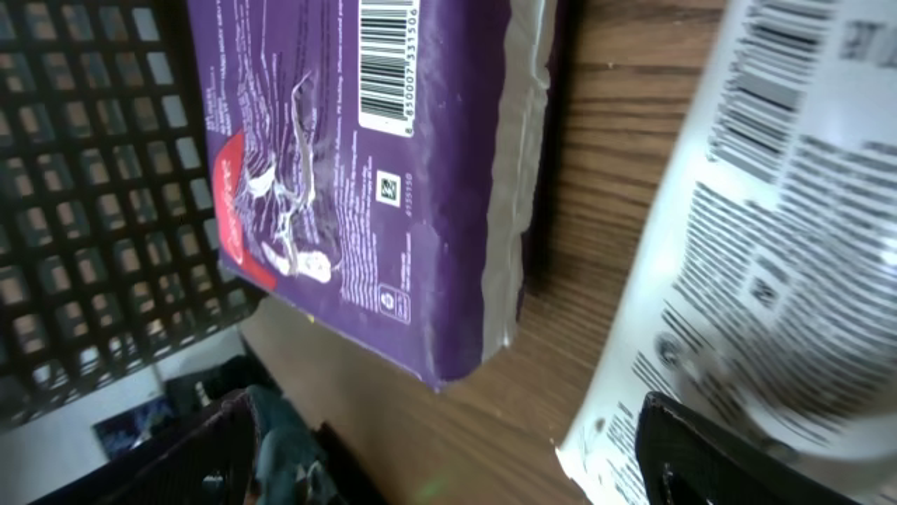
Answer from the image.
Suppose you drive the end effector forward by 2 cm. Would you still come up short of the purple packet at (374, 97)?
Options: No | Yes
Yes
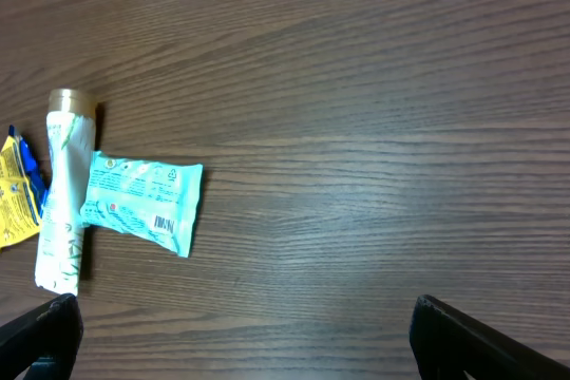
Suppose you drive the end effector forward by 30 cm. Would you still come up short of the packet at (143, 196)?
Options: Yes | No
No
